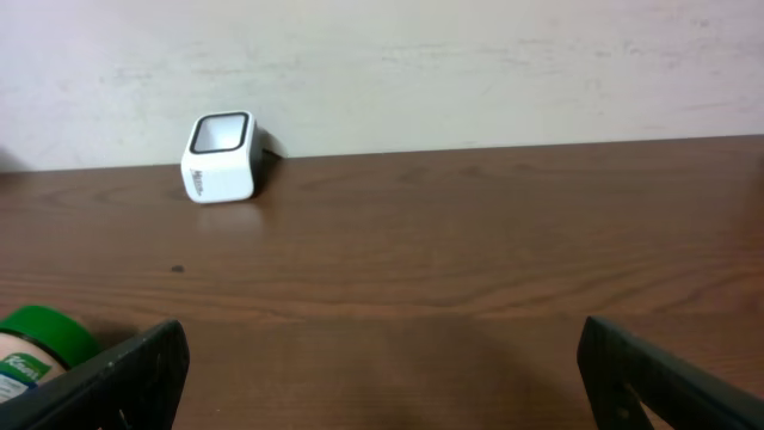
Q1. Tool tip moves 7 cm along its heading. Still short of the jar afterwards? Write 1 for yes and 0 for no.
A1. 1

Q2. Give the lateral move that would center the gripper on the jar.
A2. Left 21.6 cm.

